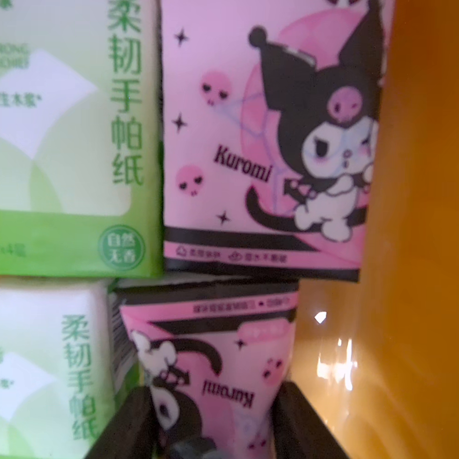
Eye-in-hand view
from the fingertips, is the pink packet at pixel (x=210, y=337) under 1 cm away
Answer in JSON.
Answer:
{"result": false}
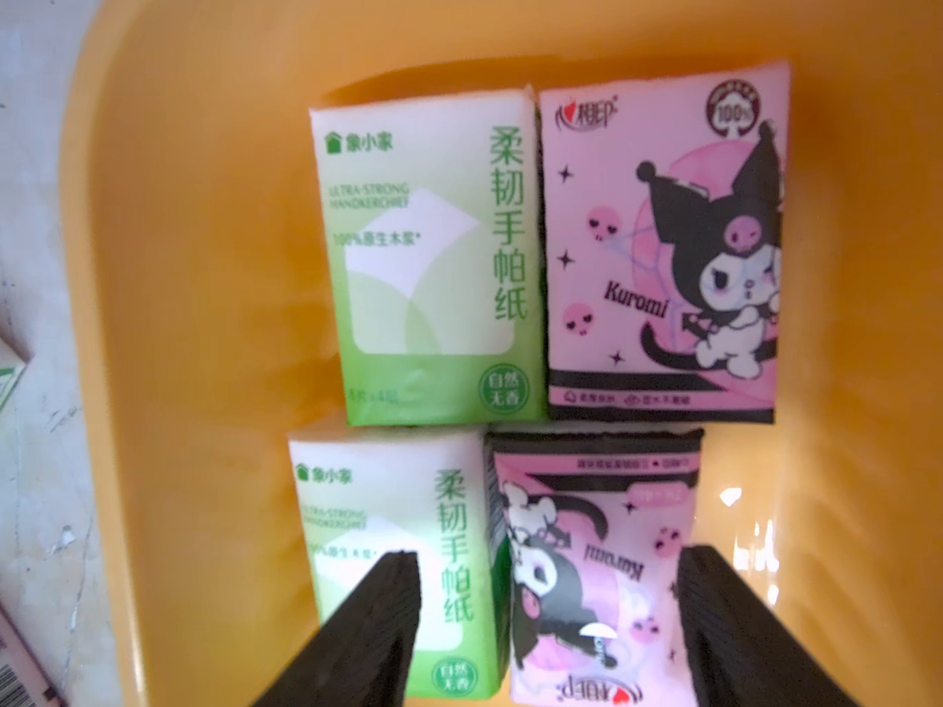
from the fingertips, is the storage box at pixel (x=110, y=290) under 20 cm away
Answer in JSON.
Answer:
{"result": true}
